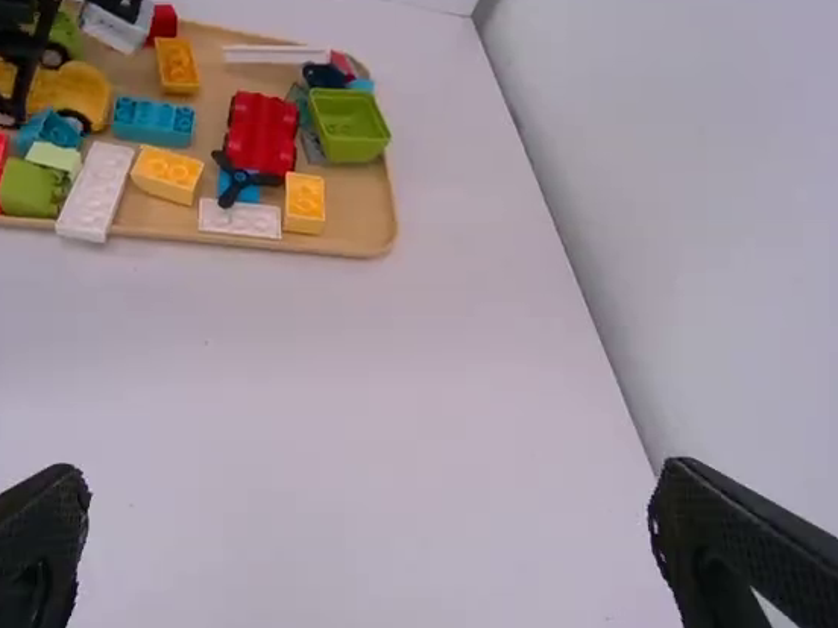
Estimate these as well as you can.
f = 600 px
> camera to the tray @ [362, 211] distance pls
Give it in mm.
~530 mm
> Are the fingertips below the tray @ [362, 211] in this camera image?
yes
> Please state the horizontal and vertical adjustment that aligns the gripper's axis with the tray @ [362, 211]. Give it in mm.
left 11 mm and down 106 mm
